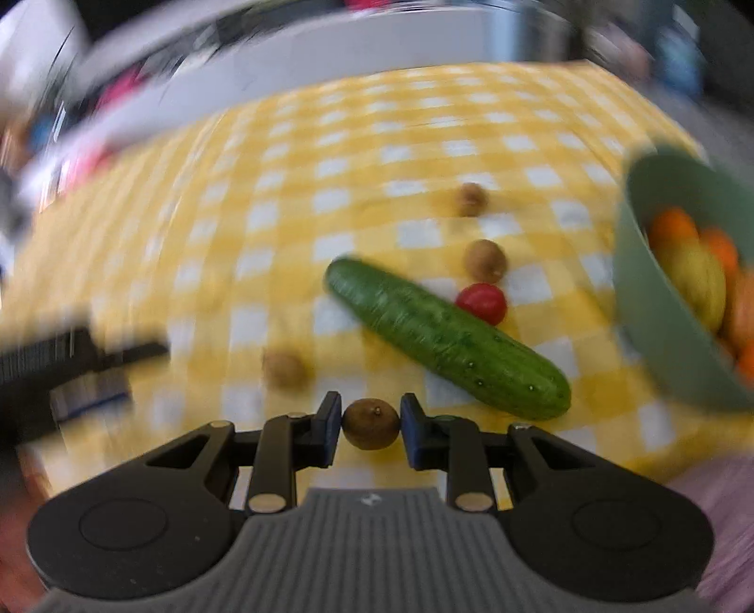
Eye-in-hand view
Straight-line distance, the red tomato at pixel [482, 303] to the green bowl at pixel [655, 321]: 10 cm.
The z-distance from the camera to the small brown round fruit is 13 cm.
The true width of the green cucumber is 4 cm.
